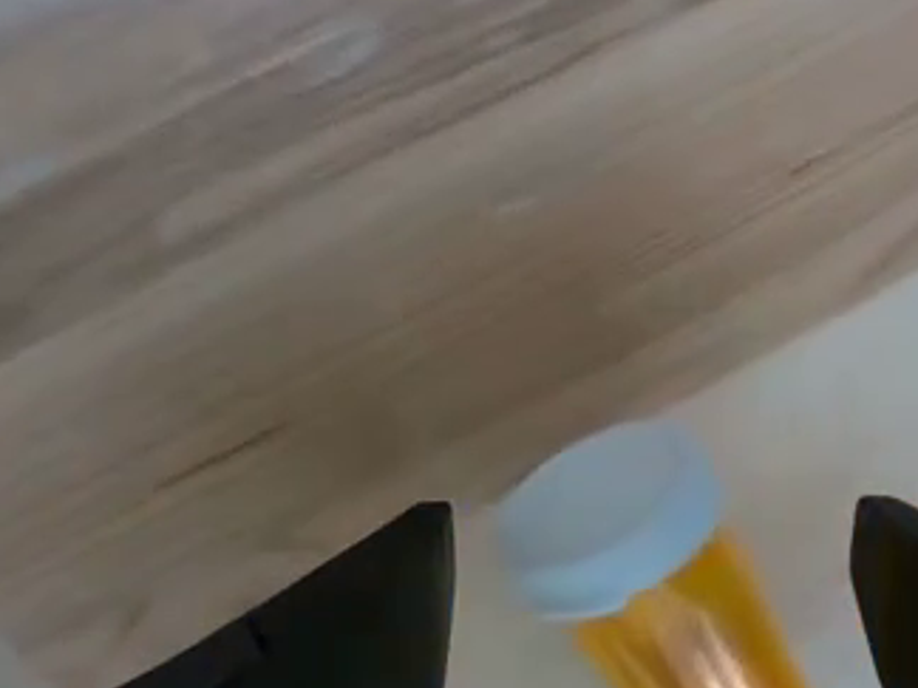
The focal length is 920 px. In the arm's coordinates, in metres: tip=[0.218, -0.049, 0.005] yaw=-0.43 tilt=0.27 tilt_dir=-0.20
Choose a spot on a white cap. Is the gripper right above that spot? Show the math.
White cap: at (604, 522)
Going straight down, the gripper lands at: (655, 542)
Offset right in the image ≈ -0.008 m
Offset up in the image ≈ 0.005 m
Image right, in the arm's axes = (cos(yaw), sin(yaw)) = (cos(-0.43), sin(-0.43)) = (0.909, -0.417)
Image up, in the arm's axes = (-sin(yaw), cos(yaw)) = (0.417, 0.909)
Move = offset right × image right + offset up × image up = -0.008 × (0.909, -0.417) + 0.005 × (0.417, 0.909) = (-0.005, 0.008) m
Goal = tip + move = (0.218, -0.049) + (-0.005, 0.008) = (0.213, -0.041) m
Distance to move = √((-0.005)² + 0.008²) = 0.009 m
Lined up (within 0.02 m)? 0.009 < 0.02, so yes
